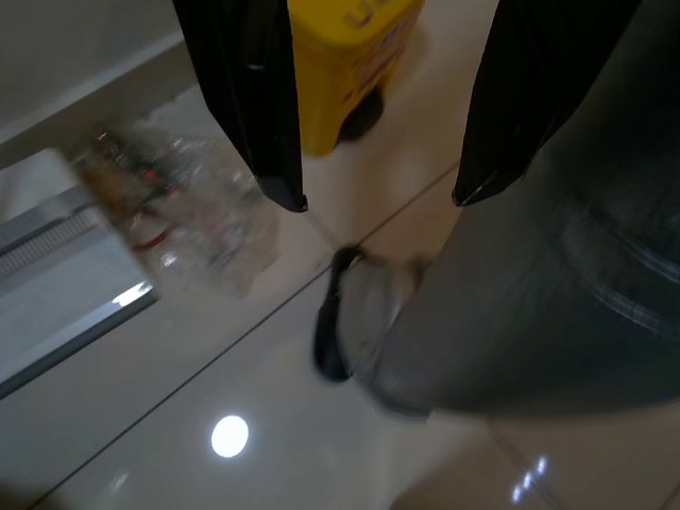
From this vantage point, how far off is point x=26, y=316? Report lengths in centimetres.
Estimated at 50.8 cm.

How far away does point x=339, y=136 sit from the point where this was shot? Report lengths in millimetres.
The depth is 644 mm.

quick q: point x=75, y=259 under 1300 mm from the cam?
yes

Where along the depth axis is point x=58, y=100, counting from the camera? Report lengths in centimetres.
Roughly 48.7 cm.

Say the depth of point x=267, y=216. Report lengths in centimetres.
Roughly 58.0 cm.

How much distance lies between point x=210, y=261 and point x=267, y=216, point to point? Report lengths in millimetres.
Best guess: 99 mm.

